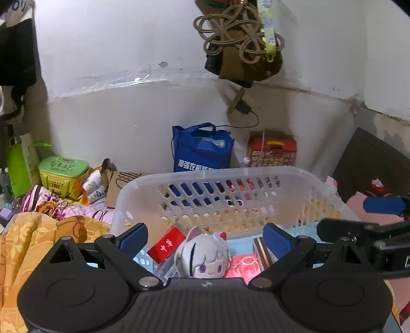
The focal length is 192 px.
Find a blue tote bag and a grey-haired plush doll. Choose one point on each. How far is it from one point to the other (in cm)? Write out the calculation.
Blue tote bag: at (202, 149), depth ≈ 77.1 cm
Grey-haired plush doll: at (202, 256), depth ≈ 20.3 cm
Gap in the image plane ≈ 21.9 cm
Depth gap = 77.1 − 20.3 = 56.8 cm
Total distance = √(gap in the image plane² + depth gap²) = √(21.9² + 56.8²) = 60.9 cm
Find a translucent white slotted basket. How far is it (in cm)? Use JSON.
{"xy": [256, 177], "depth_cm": 28.7}
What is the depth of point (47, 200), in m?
0.638
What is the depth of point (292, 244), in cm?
9.5
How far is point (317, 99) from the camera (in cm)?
83.8
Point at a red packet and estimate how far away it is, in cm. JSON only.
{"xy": [166, 246], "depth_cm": 24.0}
